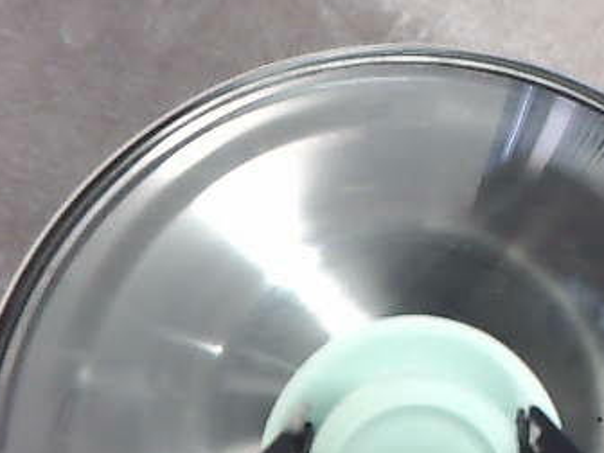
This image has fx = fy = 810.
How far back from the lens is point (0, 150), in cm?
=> It's 33 centimeters away.
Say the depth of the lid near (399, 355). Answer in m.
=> Maybe 0.12 meters.
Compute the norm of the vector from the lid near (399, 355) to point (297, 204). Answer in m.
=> Roughly 0.06 meters.
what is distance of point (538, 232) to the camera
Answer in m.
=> I'd say 0.16 meters.
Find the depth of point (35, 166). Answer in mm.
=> The camera is 327 millimeters from point (35, 166).
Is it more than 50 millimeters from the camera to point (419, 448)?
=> yep
